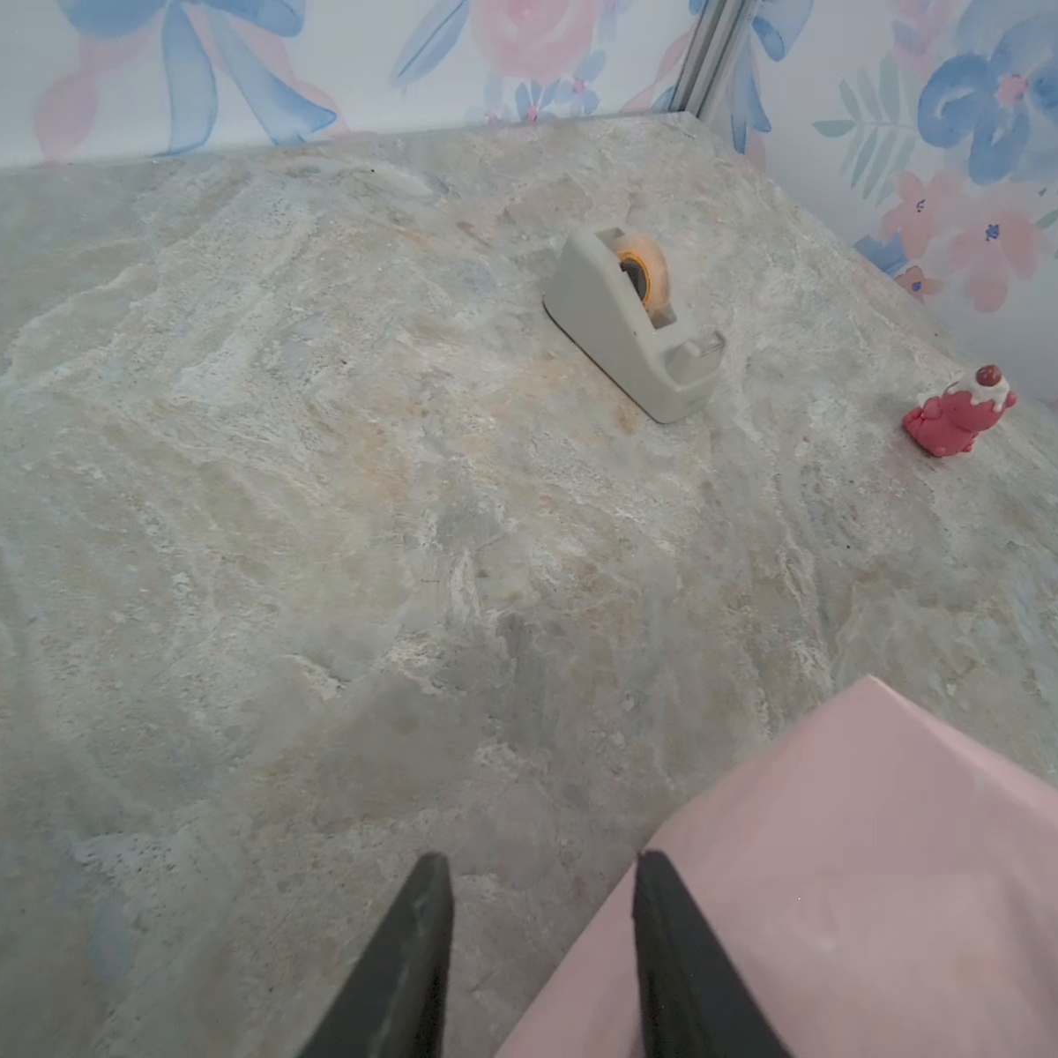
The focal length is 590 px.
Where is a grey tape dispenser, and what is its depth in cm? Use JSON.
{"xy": [629, 320], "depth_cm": 34.6}
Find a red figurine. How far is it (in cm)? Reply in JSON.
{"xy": [960, 417], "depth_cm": 39.6}
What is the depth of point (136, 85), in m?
0.36
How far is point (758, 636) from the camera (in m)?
0.30
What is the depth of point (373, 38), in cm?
43.1
